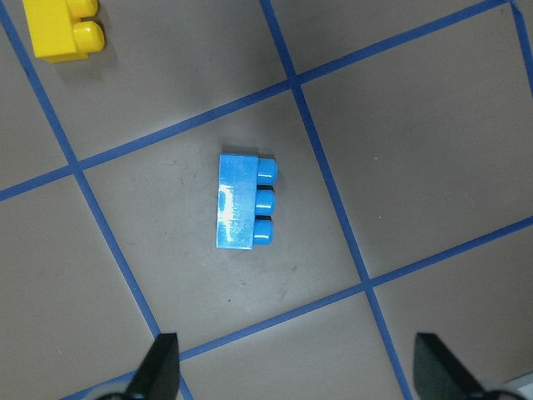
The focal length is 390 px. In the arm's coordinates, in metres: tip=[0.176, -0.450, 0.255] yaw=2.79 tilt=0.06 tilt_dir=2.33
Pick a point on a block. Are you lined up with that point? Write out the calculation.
Block: pixel (245, 202)
Spot straight below the gripper: (269, 225)
Error right in the picture ≈ -0.024 m
Error up in the picture ≈ 0.027 m
Picture right, in the arm's axes = (cos(yaw), sin(yaw)) = (cos(2.79), sin(2.79)) = (-0.939, 0.344)
Picture up, in the arm's axes = (-sin(yaw), cos(yaw)) = (-0.344, -0.939)
Move = error right × picture right + error up × picture up = -0.024 × (-0.939, 0.344) + 0.027 × (-0.344, -0.939) = (0.013, -0.034) m
Goal = tip + move = (0.176, -0.450) + (0.013, -0.034) = (0.189, -0.484) m
Length of the move = √(0.013² + (-0.034)²) = 0.036 m
Lined up (within 0.02 m)? 0.036 ≥ 0.02, so no
